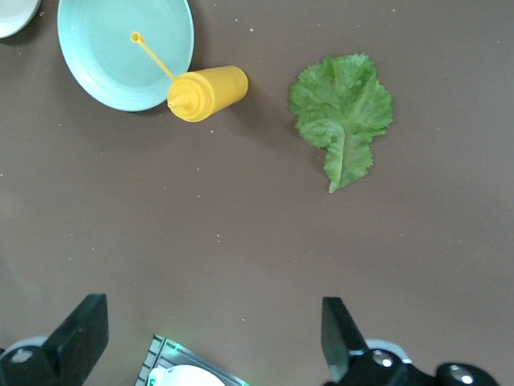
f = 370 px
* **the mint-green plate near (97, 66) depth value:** 0.516 m
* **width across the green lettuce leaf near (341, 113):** 0.111 m
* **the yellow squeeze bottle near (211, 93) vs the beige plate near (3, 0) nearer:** the yellow squeeze bottle
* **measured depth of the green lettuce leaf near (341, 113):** 0.446 m
